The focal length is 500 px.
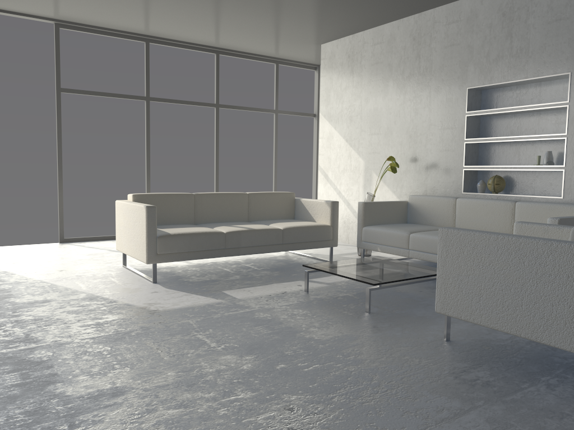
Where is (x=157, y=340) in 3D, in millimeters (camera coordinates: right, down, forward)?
(-654, 634, 2504)

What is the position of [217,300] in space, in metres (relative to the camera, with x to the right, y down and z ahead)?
(-0.46, 0.57, 3.31)

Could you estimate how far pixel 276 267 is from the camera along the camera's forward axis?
4466 millimetres

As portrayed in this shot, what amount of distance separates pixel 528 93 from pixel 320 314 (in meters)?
2.89

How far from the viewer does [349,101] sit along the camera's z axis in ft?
19.6

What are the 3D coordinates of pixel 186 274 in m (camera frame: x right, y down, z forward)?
(-0.83, 0.49, 4.13)

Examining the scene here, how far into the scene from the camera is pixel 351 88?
5.94m

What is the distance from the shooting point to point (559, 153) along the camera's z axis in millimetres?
4174

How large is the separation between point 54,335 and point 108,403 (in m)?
0.92

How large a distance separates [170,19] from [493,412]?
502cm

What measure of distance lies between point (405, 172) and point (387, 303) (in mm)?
2331

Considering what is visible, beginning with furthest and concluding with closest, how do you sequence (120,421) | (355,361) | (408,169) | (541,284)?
1. (408,169)
2. (355,361)
3. (541,284)
4. (120,421)

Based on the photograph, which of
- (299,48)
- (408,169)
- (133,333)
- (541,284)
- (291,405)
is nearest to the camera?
(291,405)

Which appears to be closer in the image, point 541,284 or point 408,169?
point 541,284

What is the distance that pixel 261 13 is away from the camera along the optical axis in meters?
5.15

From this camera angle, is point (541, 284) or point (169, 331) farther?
point (169, 331)

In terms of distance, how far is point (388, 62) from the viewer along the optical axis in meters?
5.43

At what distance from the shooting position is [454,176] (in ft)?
15.7

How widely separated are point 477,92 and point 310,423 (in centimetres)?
395

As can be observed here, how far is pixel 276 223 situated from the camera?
4674 millimetres

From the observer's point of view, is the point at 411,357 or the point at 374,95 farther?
the point at 374,95

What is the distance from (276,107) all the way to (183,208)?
3267mm

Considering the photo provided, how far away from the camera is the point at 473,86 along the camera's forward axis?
458cm
